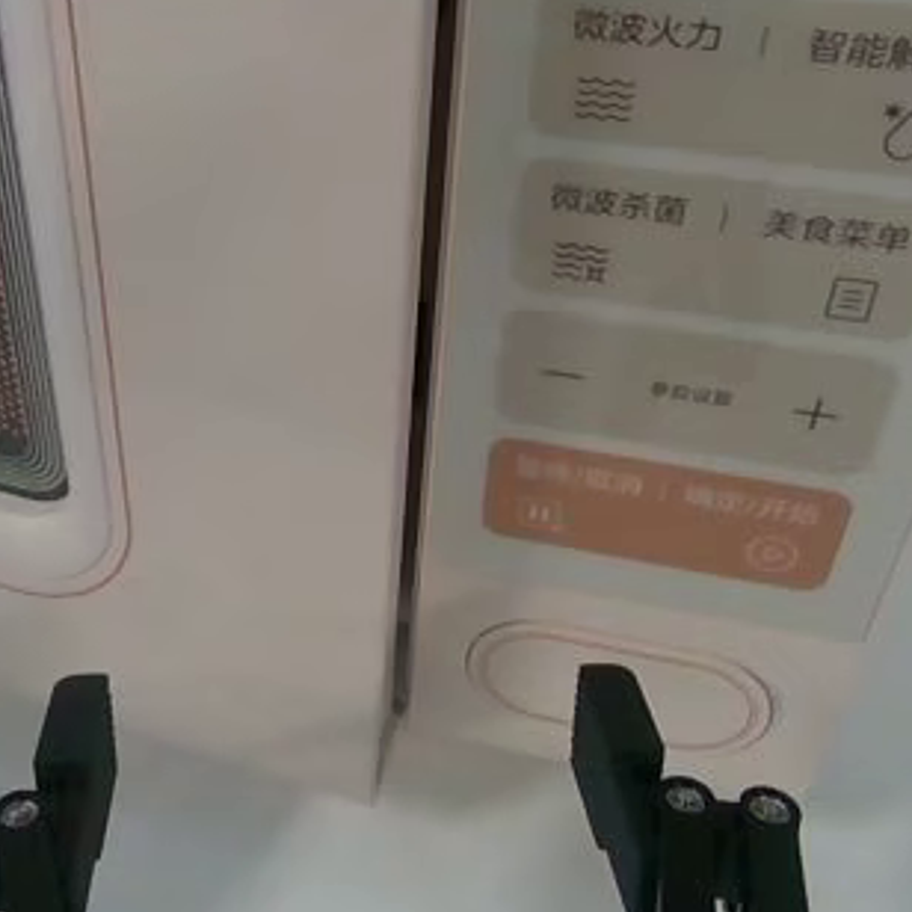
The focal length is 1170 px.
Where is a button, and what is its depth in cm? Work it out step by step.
Position in the image: (795, 81)
Edge pixels: (766, 157), (779, 0)
Size in the image = √((779 - 766)² + (157 - 0)²) = 158 px
True size ≈ 2.1 cm
Depth = focal length × true size / size in the image = 1170 × 2.1 / 158 = 15.6 cm
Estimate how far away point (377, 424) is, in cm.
17.1
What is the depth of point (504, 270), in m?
0.178
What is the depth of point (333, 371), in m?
0.167
